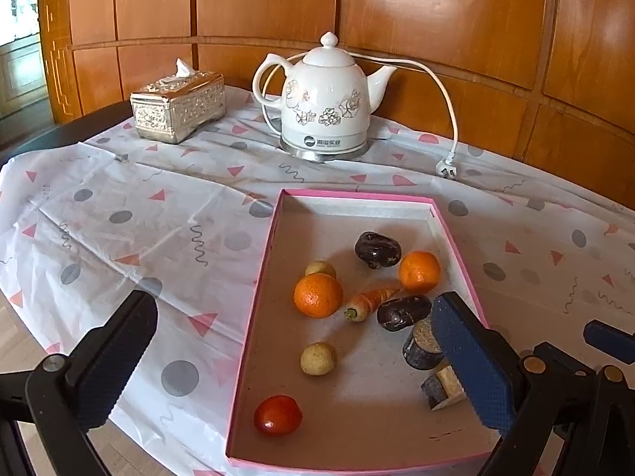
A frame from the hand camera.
Prompt: Is the white kettle or the orange at (318, 295) the nearer one?
Response: The orange.

Prompt: How much jaw opening does the orange at (318, 295) require (cm)? Roughly is fine.
Response: 4 centimetres.

Prompt: For the log: distance between the white kettle at (327, 102) and the orange at (318, 295) (cm)? Roughly is fine.
Response: 31 centimetres.

